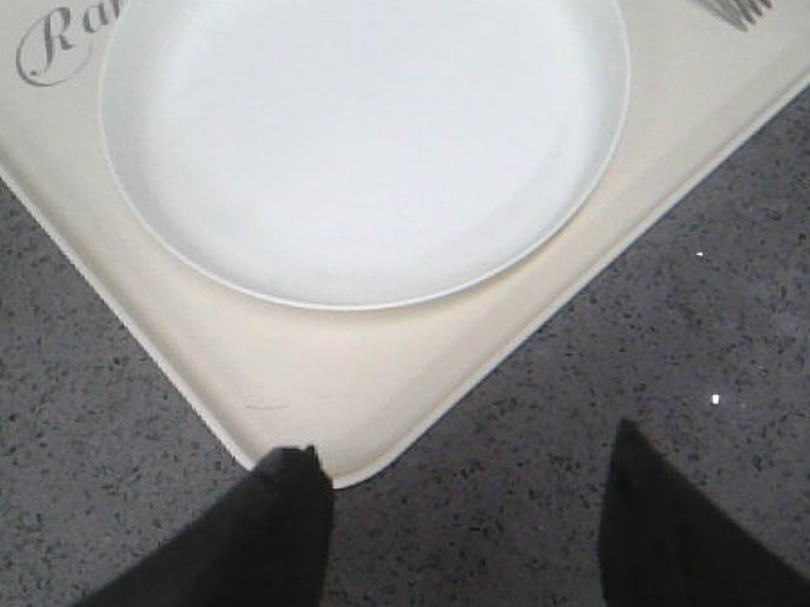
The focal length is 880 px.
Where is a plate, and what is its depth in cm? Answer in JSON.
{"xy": [363, 112], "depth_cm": 32.2}
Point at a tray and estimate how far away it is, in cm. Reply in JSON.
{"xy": [4, 31], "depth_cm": 34.7}
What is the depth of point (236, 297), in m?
0.30
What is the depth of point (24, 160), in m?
0.32
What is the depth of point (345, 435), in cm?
27.7
